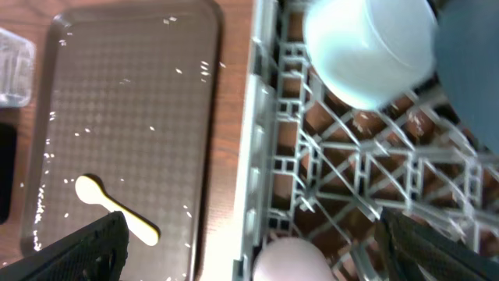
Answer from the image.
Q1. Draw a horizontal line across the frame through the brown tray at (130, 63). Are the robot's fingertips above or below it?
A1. below

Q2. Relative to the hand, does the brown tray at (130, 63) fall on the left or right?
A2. left

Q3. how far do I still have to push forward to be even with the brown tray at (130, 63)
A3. about 31.3 centimetres

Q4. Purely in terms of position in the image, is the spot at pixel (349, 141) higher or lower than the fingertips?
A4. higher

